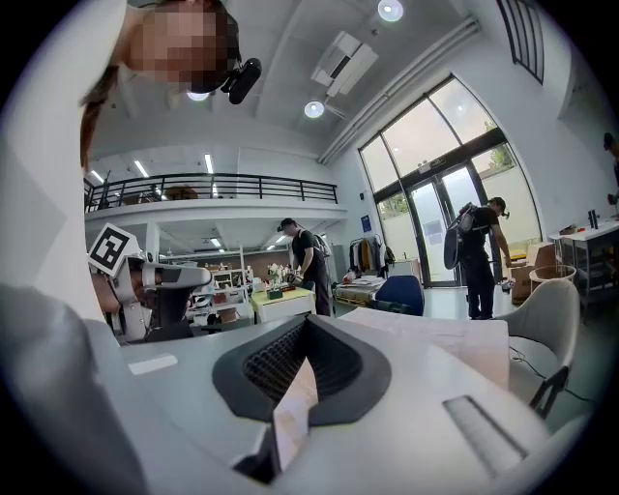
Point (271,236) is at a depth of 6.04 m.
A straight line from point (326,178) to point (344,153) would be 1.10 m long.
Taking depth into account, point (413,167) and point (186,159) are 7.58 m apart.
Seen from the camera, point (186,159) lies at a depth of 4.20 m.
The Euclidean distance from point (384,134) to point (303,122) measures 2.78 m.
In this image, the depth of point (384,134) is roughly 3.37 m.
